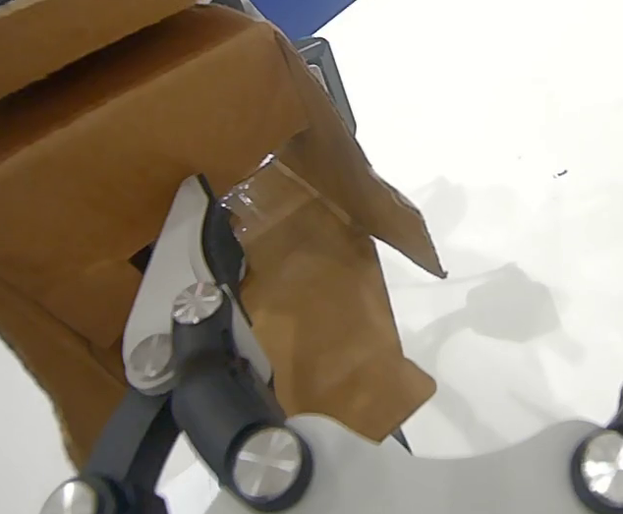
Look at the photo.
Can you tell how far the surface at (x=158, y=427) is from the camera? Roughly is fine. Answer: 9 centimetres from the camera.
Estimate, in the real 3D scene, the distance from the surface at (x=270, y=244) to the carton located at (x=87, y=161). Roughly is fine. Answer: Estimated: 7 centimetres.
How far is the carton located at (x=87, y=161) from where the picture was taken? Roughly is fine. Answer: It's about 11 centimetres away.
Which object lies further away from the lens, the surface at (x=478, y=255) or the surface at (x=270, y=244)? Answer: Looks like the surface at (x=478, y=255).
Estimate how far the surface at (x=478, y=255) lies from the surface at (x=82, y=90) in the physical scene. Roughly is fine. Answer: Around 31 centimetres, point to point.
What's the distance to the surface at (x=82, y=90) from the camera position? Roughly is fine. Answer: It's 11 centimetres away.
